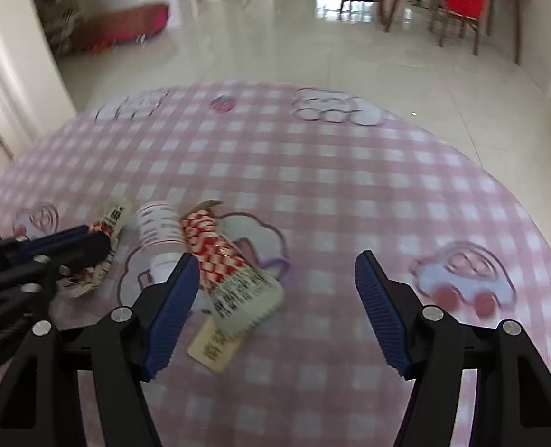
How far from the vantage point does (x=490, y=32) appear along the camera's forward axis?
2094 millimetres

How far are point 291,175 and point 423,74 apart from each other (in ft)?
6.26

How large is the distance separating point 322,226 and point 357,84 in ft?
5.22

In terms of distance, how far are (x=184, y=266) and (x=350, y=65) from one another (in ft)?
6.17

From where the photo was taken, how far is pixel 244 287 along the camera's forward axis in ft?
0.43

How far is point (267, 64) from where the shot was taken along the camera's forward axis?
1671 mm

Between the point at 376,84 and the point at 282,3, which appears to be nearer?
the point at 376,84

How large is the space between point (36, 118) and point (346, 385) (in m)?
1.77

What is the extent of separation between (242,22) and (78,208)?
2.77 meters

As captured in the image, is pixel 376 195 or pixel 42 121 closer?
pixel 376 195

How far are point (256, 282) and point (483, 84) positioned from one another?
7.282 ft

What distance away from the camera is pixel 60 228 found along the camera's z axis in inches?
6.74

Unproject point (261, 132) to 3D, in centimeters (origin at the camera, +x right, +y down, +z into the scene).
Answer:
(-1.0, -6.8, 21.2)

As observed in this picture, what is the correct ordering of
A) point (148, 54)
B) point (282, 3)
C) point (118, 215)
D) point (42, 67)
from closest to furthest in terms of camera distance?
point (118, 215)
point (42, 67)
point (148, 54)
point (282, 3)

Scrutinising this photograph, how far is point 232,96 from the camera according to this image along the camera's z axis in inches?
9.63

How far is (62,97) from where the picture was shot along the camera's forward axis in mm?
1255

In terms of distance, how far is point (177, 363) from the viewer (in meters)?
0.12

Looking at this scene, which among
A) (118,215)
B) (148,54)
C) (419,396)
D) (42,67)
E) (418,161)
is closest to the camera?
(419,396)

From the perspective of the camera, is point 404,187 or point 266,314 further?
point 404,187

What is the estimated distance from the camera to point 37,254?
11.0cm

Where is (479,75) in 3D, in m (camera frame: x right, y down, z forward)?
(1.516, -1.024, 1.568)

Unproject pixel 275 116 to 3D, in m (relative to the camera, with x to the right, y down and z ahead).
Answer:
(0.000, -0.084, 0.222)

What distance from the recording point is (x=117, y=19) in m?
2.00
